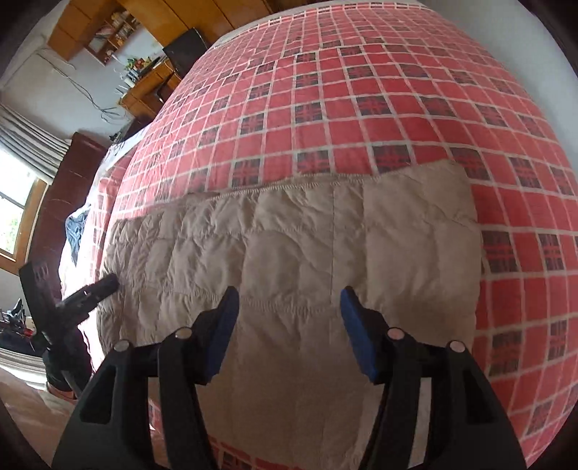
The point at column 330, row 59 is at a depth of 0.33 m.
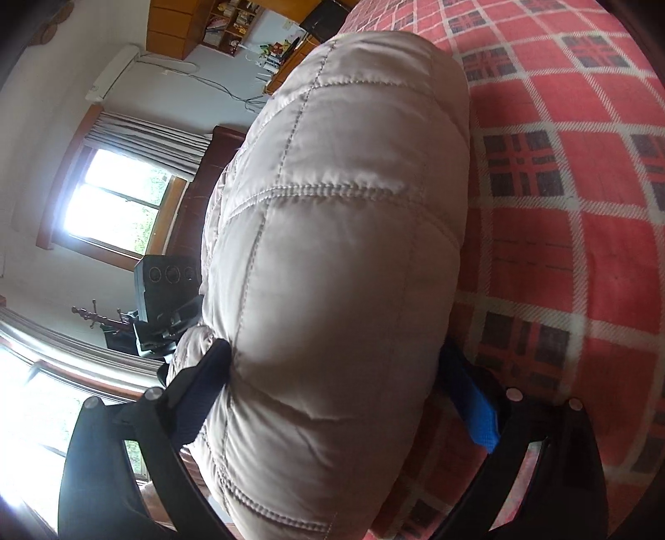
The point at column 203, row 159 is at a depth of 2.13 m.
